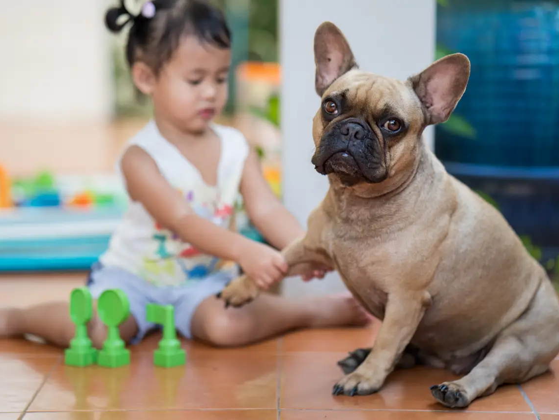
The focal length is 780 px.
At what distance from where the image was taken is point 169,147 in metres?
2.38

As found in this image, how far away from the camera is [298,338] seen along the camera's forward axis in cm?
229

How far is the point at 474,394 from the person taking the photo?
170 cm

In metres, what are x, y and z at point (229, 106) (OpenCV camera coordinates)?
(-0.37, -0.76, 5.76)

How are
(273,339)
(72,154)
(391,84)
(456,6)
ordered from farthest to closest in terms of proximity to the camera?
(72,154) > (456,6) > (273,339) > (391,84)

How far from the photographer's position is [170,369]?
1.97m

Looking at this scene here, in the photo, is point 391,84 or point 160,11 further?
point 160,11

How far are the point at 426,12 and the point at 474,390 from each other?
1331 millimetres

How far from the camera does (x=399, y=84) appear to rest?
174 centimetres

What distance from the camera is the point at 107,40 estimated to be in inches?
286

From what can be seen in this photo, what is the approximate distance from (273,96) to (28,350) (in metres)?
1.62

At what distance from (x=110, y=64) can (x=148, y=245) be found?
208 inches

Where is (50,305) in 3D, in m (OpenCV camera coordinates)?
(-0.65, 0.27, 2.22)

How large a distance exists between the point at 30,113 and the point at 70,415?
6511 mm

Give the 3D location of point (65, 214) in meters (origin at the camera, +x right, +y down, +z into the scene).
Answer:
(-1.07, 0.02, 3.89)

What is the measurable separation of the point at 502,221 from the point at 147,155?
103 cm

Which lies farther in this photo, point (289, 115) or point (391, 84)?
point (289, 115)

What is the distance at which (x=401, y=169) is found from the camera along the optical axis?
173 cm

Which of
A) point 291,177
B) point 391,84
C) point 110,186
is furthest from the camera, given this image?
point 110,186

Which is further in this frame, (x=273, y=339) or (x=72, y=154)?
(x=72, y=154)

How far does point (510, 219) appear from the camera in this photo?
316 cm

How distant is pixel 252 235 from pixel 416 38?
3.67ft

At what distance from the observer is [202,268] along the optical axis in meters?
2.42
